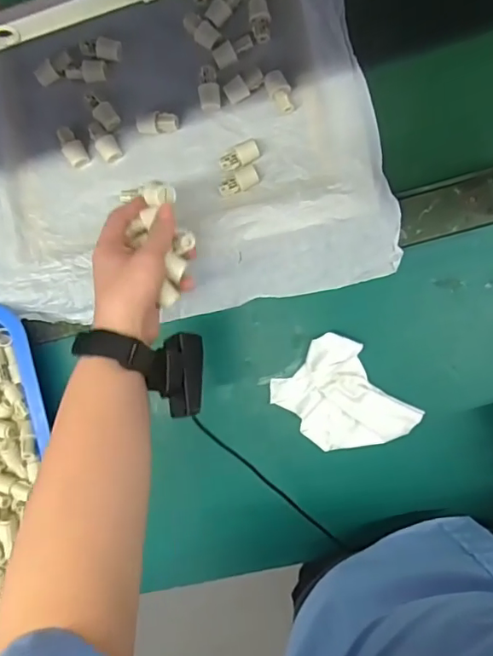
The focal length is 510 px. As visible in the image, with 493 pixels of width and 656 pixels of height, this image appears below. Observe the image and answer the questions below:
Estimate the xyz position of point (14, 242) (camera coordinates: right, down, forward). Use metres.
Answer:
(-0.259, -0.096, 0.571)

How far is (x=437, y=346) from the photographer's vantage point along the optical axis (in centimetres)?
53.9

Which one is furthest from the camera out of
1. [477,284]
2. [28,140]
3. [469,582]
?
[28,140]

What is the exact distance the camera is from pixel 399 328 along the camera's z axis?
0.543 m

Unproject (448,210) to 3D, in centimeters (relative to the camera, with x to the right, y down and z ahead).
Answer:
(21.1, -12.3, 53.6)

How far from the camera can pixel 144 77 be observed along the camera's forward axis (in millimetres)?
571

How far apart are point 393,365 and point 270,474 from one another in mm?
175

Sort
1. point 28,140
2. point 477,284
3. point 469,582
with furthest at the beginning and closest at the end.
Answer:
point 28,140 > point 477,284 > point 469,582

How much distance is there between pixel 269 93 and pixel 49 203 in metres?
0.274

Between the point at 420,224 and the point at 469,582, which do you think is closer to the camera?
the point at 469,582

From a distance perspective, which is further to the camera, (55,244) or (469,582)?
(55,244)

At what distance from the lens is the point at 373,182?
527 millimetres

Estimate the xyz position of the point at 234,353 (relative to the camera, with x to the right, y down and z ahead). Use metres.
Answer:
(-0.013, 0.027, 0.557)

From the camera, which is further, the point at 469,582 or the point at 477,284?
the point at 477,284

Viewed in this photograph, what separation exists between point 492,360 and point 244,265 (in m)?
0.279

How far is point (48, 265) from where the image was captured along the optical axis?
56.4 cm

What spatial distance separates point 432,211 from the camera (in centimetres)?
53.7

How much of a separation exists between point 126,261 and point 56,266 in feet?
0.579

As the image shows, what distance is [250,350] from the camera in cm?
55.7

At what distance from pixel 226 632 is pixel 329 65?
0.674 meters

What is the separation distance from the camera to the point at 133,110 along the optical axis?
0.572m

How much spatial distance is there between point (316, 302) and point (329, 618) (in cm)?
29.7

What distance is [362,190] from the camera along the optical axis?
20.72 inches
